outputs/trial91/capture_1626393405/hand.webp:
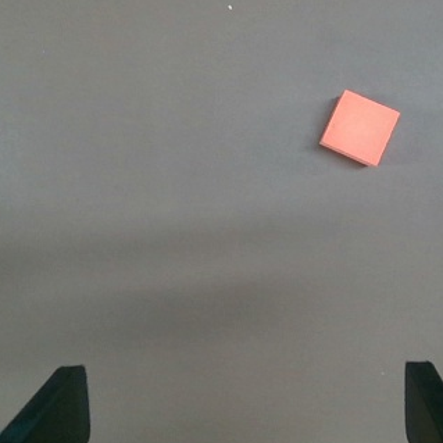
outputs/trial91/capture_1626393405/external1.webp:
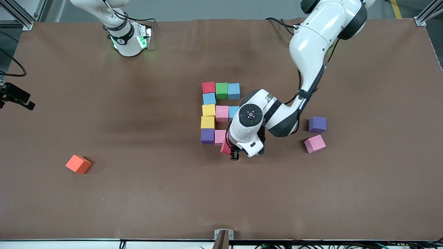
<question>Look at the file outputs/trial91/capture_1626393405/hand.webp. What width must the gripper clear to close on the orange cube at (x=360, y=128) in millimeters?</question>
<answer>About 65 millimetres</answer>
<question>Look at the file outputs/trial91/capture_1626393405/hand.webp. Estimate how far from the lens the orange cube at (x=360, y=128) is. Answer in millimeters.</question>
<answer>About 550 millimetres</answer>
